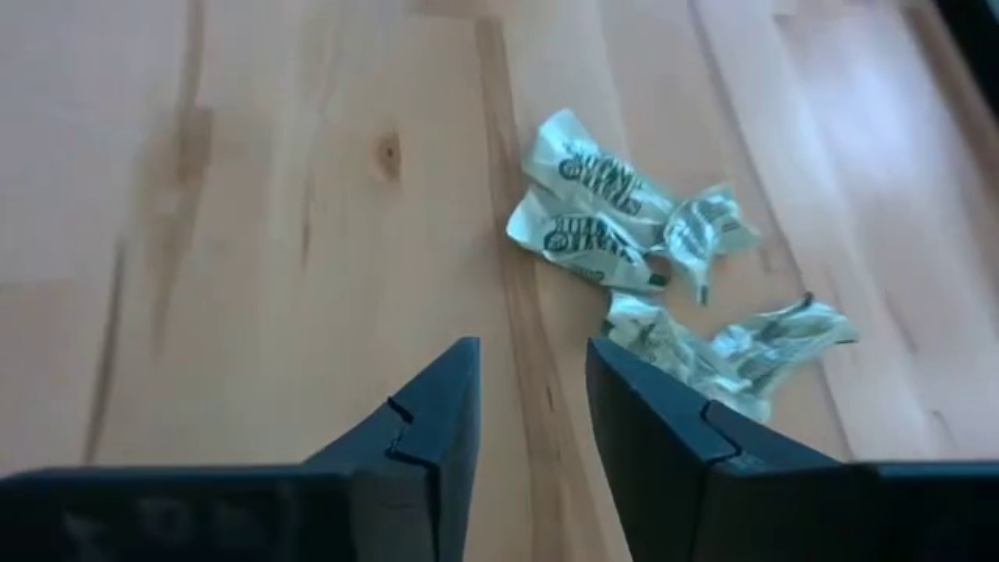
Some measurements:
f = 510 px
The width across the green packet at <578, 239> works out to two centimetres.
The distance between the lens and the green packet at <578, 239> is seventeen centimetres.
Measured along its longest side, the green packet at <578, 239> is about five centimetres.
